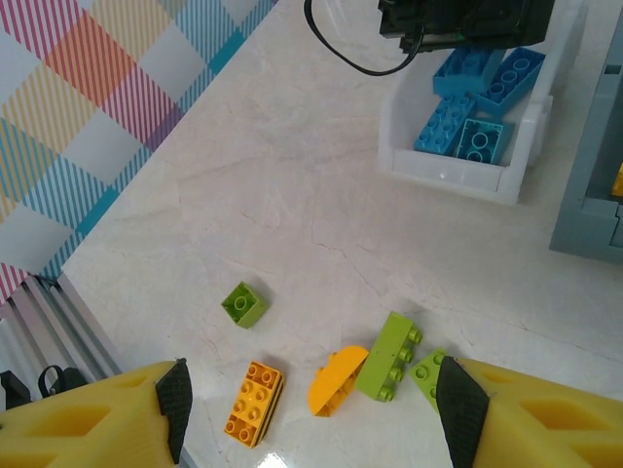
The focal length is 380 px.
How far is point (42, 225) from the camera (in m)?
0.565
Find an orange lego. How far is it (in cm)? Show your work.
Location: (332, 385)
Endpoints: (317, 415), (352, 346)
Apparent size = sqrt((352 - 317)**2 + (415 - 346)**2) = 77 px
Physical size ~ 5.8 cm
Distance = focal length * physical size / apparent size = 380 * 5.8 / 77 = 28.6 cm
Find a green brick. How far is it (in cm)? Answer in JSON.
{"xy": [424, 372], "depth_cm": 27.5}
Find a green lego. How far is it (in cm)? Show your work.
Location: (382, 370)
Endpoints: (370, 397), (409, 318)
Apparent size = sqrt((409 - 370)**2 + (397 - 318)**2) = 88 px
Physical size ~ 6.3 cm
Distance = focal length * physical size / apparent size = 380 * 6.3 / 88 = 27.2 cm
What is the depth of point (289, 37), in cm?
56.1
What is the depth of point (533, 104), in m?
0.267
